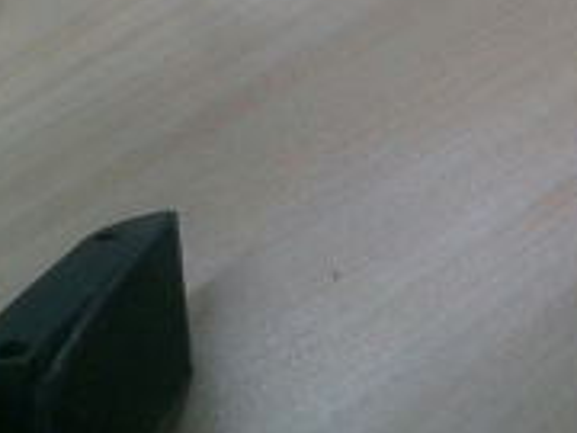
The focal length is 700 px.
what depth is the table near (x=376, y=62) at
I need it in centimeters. 13.3cm
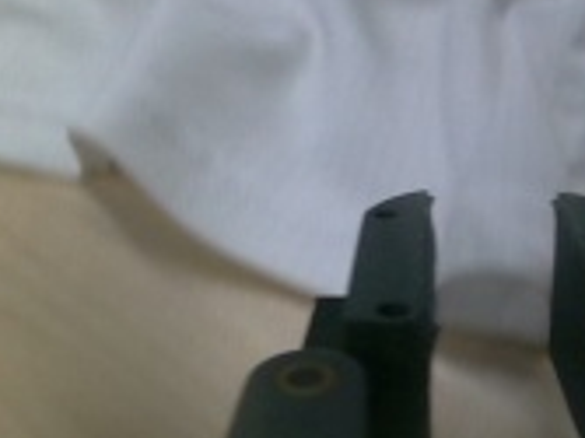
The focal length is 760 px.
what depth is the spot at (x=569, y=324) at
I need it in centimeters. 8.8cm
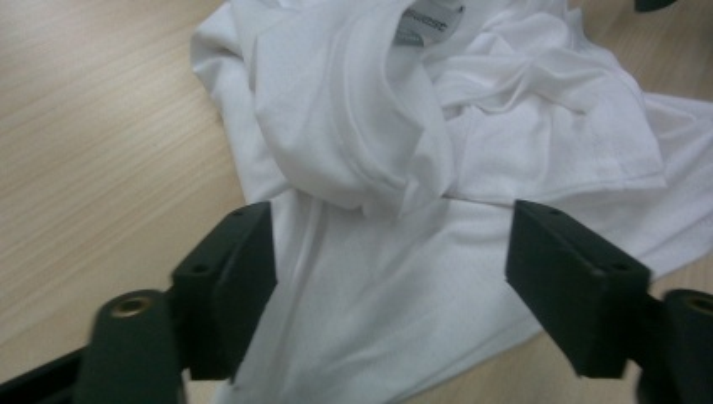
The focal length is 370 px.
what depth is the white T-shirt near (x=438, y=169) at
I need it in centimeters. 13.5cm
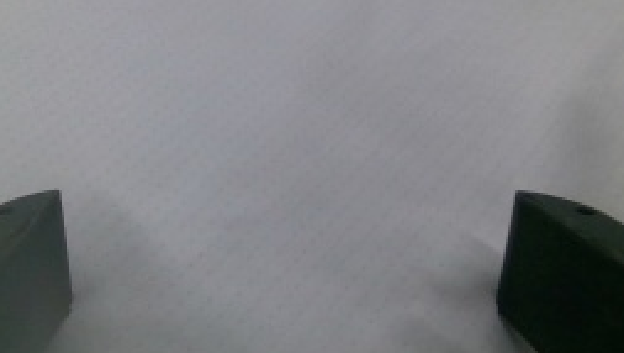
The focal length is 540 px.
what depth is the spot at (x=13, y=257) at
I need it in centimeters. 6.8cm
